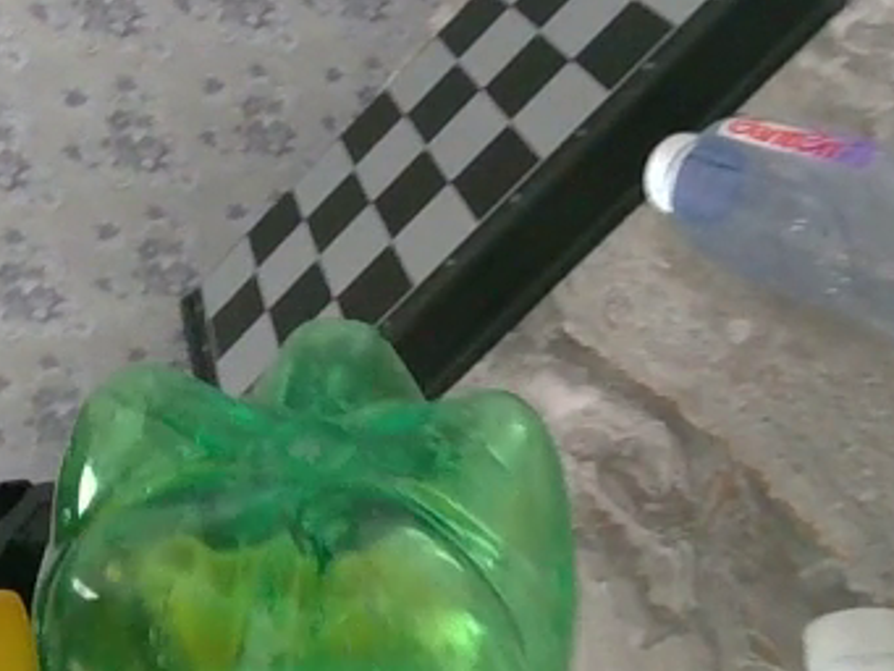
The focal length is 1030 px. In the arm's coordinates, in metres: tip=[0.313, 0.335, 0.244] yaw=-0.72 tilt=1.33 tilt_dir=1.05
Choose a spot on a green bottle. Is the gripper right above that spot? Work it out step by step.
Green bottle: at (308, 593)
Where the gripper would land: below the picture
Gap right in the picture ≈ -0.013 m
Gap up in the picture ≈ 0.006 m
Picture right, in the arm's axes = (cos(yaw), sin(yaw)) = (cos(-0.72), sin(-0.72)) = (0.752, -0.659)
Picture up, in the arm's axes = (-sin(yaw), cos(yaw)) = (0.659, 0.752)
Move = gap right × picture right + gap up × picture up = -0.013 × (0.752, -0.659) + 0.006 × (0.659, 0.752) = (-0.006, 0.013) m
Target = tip + move = (0.313, 0.335) + (-0.006, 0.013) = (0.307, 0.348) m
Distance to move = √((-0.006)² + 0.013²) = 0.014 m
Lined up (within 0.02 m)? 0.014 < 0.02, so yes
